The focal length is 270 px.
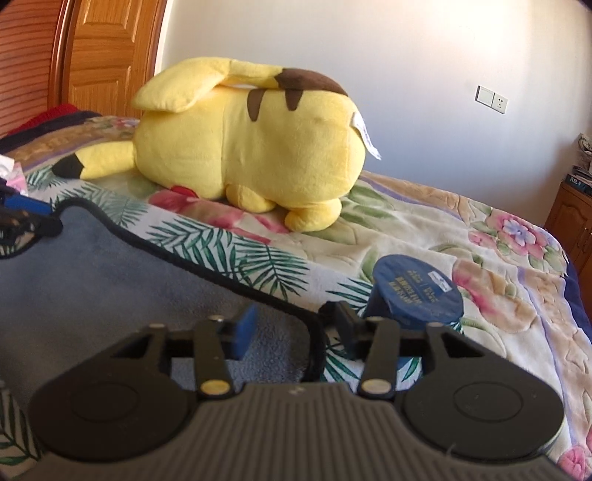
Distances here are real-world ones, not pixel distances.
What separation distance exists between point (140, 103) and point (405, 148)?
1.20 metres

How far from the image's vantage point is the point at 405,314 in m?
0.14

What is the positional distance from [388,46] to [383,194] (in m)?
0.98

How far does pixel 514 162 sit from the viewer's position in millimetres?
1019

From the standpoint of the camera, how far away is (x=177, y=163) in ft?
1.17

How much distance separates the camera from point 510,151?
3.302 feet

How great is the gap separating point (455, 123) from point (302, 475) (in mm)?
1418

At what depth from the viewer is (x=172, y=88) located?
31.9 cm

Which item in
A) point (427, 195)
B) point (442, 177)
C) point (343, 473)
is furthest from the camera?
point (442, 177)

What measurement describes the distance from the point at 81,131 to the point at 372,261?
760 mm

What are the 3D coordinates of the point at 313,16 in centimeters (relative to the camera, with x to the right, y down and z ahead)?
(8.3, -112.1, 101.7)

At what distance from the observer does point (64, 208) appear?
0.25 m

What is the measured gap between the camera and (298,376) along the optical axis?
0.15 meters

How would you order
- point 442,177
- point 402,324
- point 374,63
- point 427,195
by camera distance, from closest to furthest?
point 402,324 < point 427,195 < point 374,63 < point 442,177

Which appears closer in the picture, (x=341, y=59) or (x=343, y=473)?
(x=343, y=473)

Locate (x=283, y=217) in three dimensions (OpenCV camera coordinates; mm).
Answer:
(-20, -38, 407)

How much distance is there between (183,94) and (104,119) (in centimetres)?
56.8

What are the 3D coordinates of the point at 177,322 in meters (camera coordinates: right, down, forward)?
(-0.082, 0.054, 0.169)

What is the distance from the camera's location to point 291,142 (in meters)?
0.33

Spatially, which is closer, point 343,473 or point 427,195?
point 343,473

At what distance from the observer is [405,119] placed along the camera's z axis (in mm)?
1145

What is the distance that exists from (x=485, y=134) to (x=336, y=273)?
4.237ft

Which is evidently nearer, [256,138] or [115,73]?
[256,138]
